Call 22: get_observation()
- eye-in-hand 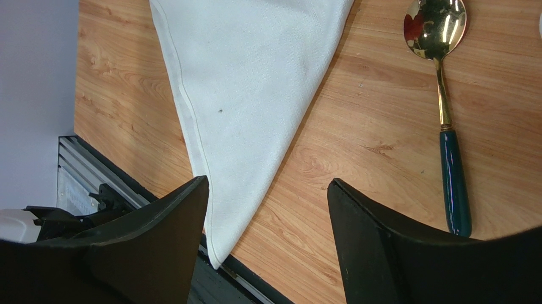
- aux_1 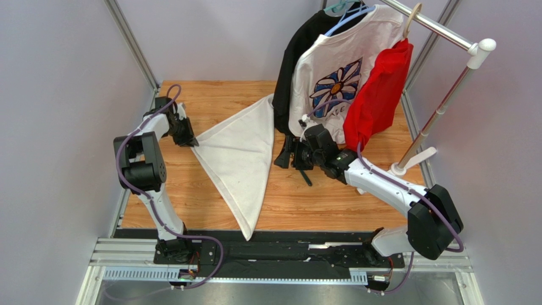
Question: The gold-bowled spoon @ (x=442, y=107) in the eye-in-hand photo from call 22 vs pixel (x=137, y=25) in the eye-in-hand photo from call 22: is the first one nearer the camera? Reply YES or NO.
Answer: YES

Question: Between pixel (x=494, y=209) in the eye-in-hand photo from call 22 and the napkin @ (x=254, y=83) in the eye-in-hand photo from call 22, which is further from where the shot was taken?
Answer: The napkin @ (x=254, y=83) in the eye-in-hand photo from call 22

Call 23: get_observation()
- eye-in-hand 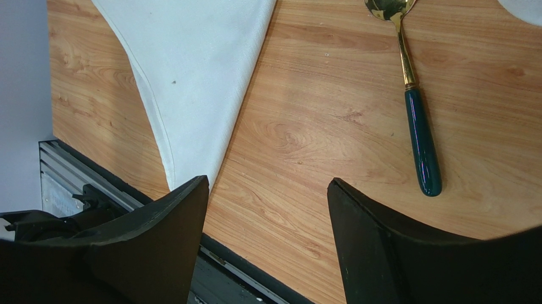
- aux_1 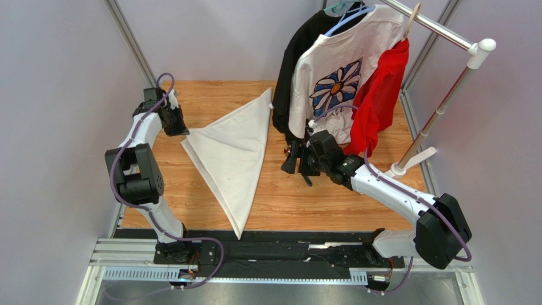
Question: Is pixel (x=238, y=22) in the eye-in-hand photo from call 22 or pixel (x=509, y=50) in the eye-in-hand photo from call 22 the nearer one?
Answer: Pixel (x=509, y=50) in the eye-in-hand photo from call 22

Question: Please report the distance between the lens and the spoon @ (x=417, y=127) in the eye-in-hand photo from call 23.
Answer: About 207 millimeters

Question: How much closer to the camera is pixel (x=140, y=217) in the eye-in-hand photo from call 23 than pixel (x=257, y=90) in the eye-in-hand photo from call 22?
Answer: 216 millimeters

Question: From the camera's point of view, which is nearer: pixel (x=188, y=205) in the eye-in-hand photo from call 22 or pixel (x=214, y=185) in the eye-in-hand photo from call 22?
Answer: Pixel (x=188, y=205) in the eye-in-hand photo from call 22

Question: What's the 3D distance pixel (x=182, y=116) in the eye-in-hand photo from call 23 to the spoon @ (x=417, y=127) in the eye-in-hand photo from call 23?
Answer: About 271 millimeters

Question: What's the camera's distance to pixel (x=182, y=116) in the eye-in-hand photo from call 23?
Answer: About 355 millimeters

